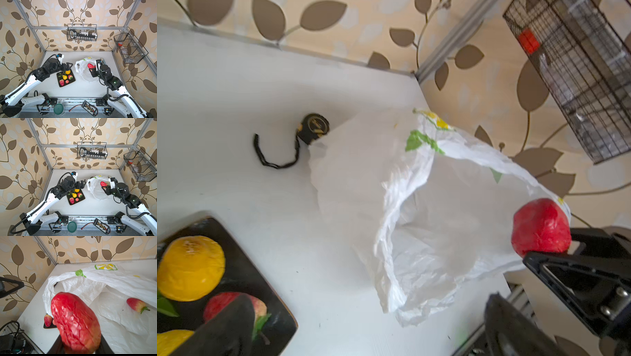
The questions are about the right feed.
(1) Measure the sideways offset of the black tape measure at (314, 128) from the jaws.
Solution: It comes to 105 mm left.
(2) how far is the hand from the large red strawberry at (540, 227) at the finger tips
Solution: My estimate: 182 mm.
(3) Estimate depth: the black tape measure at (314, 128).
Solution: Roughly 460 mm from the viewpoint.
